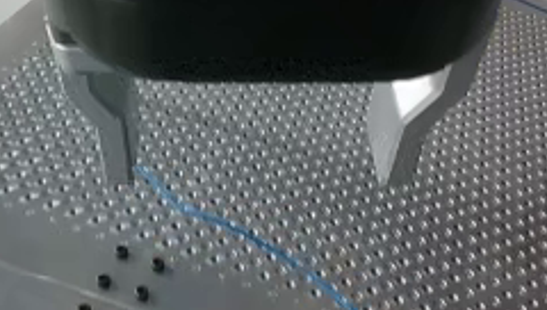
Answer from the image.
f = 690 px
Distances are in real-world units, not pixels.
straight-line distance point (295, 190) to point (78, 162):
19 centimeters
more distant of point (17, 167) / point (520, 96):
Point (520, 96)
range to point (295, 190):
61 centimeters
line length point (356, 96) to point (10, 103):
35 centimeters
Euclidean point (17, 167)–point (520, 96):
54 centimeters
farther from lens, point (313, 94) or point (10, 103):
Point (313, 94)
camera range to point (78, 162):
59 centimeters
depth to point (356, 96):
74 centimeters
